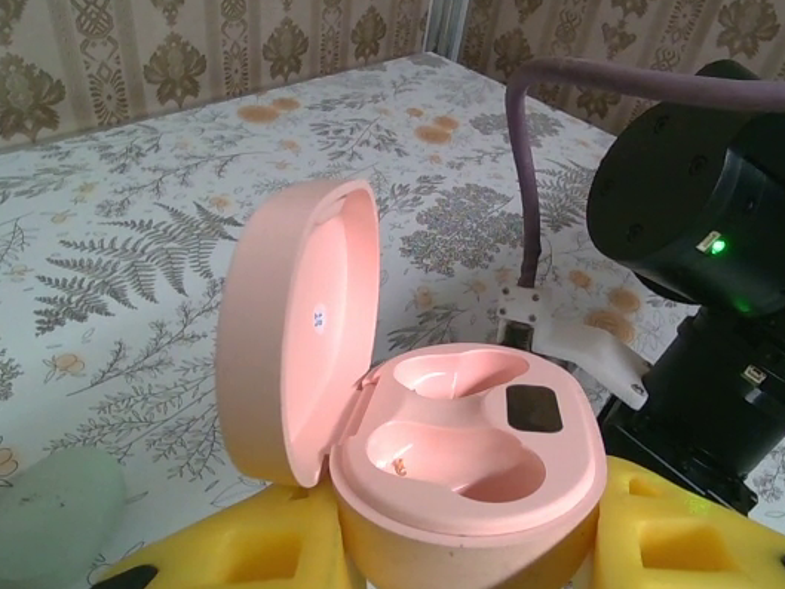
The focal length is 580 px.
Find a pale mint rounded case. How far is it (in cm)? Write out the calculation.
Pixel: (51, 521)
Edge pixels: (13, 480), (94, 561)
Size in the image = √((94 − 13)² + (561 − 480)²) = 115 px
Actual size ≈ 4.9 cm
Distance from the camera = focal length × actual size / size in the image = 580 × 4.9 / 115 = 24.7 cm
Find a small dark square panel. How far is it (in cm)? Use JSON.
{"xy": [533, 410], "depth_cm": 9.2}
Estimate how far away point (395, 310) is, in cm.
40.5
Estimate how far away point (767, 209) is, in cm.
17.2
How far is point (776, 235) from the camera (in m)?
0.177
